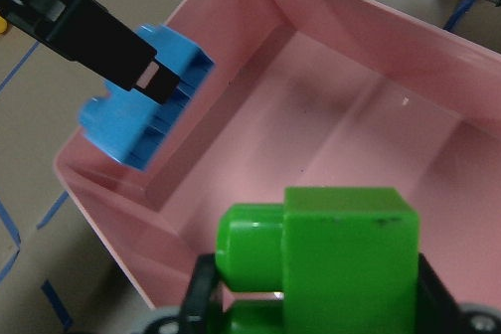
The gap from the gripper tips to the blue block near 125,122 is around 190 millimetres.
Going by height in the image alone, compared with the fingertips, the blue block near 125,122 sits higher.
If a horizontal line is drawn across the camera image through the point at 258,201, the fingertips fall below it.
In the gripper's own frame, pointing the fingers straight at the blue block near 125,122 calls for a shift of 112 millimetres left and 33 millimetres up.
